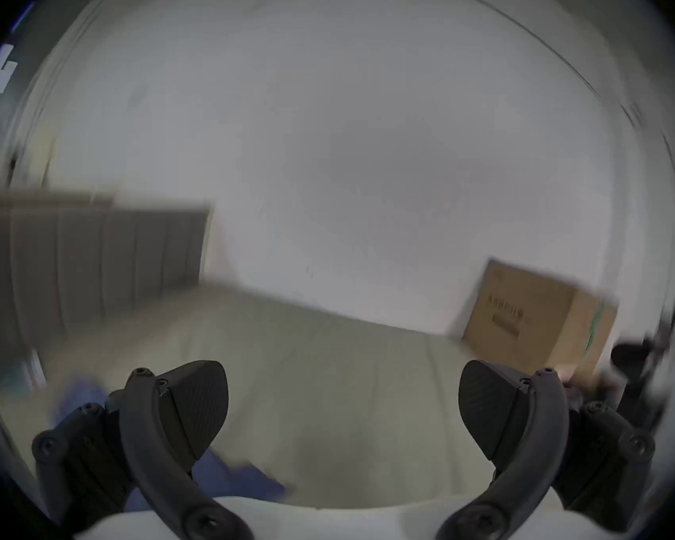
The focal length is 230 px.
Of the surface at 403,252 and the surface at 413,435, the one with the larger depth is the surface at 403,252.
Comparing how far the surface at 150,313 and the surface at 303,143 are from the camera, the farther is the surface at 303,143.
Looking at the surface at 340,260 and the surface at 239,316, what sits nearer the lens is the surface at 239,316.
